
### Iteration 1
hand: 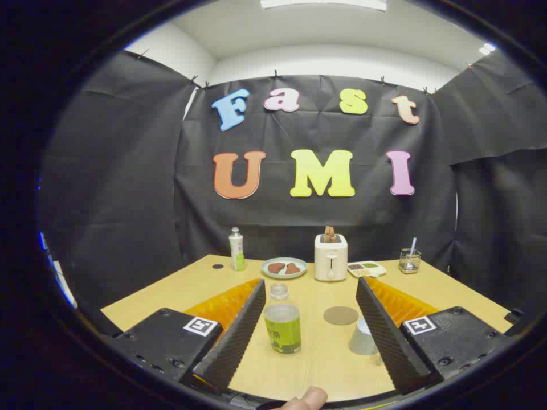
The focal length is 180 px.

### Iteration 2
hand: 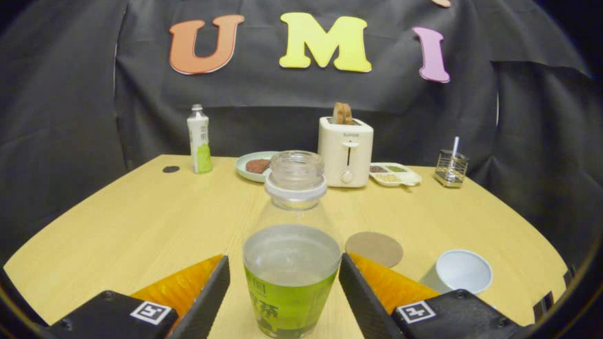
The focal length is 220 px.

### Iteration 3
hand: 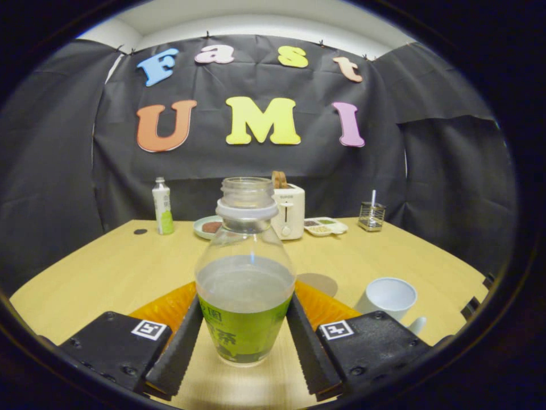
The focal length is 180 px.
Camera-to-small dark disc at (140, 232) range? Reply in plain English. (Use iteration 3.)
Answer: 51.7 centimeters.
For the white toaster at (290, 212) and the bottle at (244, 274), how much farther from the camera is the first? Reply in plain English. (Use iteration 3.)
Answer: It's 41.4 centimeters farther away.

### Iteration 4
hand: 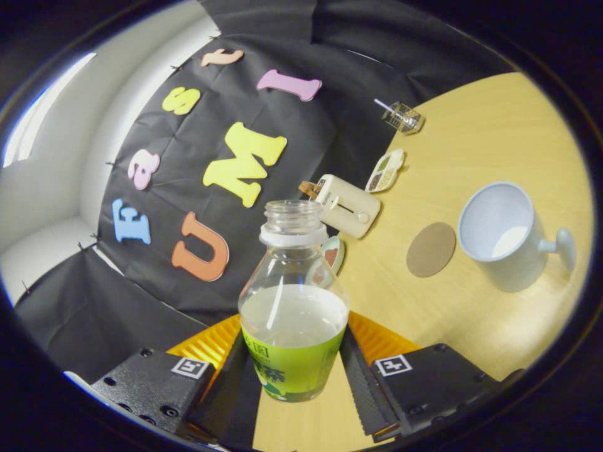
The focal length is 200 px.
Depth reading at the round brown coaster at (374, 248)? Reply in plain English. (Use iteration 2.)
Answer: Depth: 29.1 centimeters.
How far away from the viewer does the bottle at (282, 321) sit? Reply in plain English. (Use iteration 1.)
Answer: About 21.2 centimeters from the camera.
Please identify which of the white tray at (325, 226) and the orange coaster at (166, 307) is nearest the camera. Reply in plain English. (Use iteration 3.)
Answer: Looks like the orange coaster.
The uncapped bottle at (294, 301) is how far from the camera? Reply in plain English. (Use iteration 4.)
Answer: 8.7 centimeters from the camera.
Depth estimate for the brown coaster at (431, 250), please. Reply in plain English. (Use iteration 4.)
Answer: Approximately 26.3 centimeters.
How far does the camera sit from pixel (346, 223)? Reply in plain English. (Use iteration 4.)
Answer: About 49.2 centimeters.
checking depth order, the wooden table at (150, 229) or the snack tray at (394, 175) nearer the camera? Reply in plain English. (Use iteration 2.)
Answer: Looks like the wooden table.
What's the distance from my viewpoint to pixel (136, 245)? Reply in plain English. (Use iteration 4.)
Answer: The camera is 85.2 centimeters from pixel (136, 245).
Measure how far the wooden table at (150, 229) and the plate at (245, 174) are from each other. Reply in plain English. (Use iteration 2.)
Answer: Roughly 29.0 centimeters.
